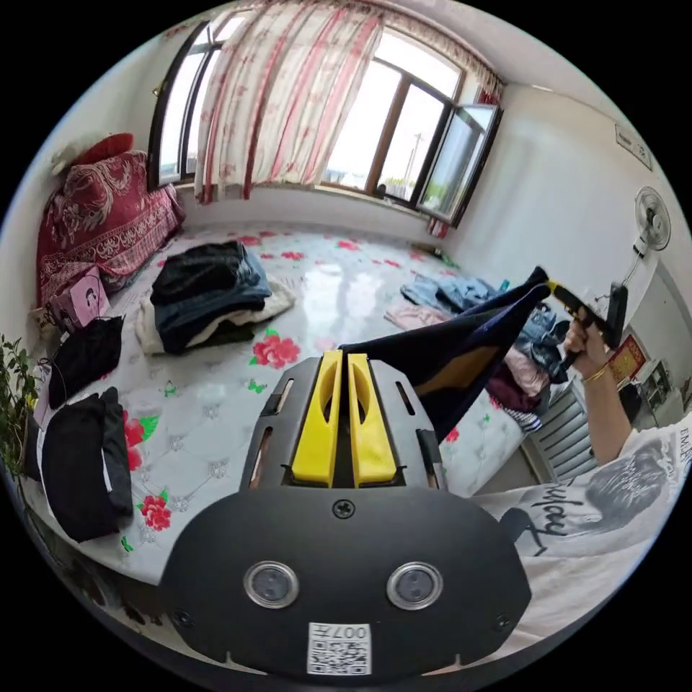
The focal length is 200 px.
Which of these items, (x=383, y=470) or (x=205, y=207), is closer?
(x=383, y=470)

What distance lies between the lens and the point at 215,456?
1.305ft

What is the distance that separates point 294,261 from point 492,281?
2.062m

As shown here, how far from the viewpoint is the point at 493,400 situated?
2.538ft

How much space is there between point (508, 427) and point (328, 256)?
1495mm

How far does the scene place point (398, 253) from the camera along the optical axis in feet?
6.281

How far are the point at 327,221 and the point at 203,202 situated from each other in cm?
119.0

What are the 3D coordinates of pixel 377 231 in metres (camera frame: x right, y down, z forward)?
(0.328, -1.347, 2.025)

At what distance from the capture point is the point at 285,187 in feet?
4.544

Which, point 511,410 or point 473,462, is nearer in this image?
point 473,462

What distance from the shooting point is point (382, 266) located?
58.78 inches

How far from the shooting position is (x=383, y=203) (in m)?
1.784

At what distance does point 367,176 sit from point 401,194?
1.658 feet

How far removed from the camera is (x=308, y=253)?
4.378 ft

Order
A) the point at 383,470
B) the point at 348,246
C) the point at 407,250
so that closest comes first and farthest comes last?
1. the point at 383,470
2. the point at 348,246
3. the point at 407,250

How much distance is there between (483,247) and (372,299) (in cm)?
184.1

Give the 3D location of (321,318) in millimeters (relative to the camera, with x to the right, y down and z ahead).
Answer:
(-116, -144, 862)

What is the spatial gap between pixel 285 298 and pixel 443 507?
2.917 feet

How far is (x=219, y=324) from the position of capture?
2.033 ft

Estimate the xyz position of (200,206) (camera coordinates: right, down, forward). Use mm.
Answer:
(-1292, -1265, 1206)

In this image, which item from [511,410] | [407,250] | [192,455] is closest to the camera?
[192,455]

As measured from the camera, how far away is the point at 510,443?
0.626m
